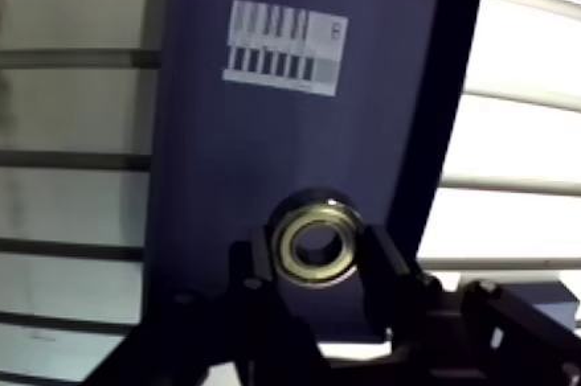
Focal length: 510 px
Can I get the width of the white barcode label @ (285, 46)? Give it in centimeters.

5.0

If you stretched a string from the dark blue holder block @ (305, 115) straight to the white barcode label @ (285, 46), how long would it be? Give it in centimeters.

3.2

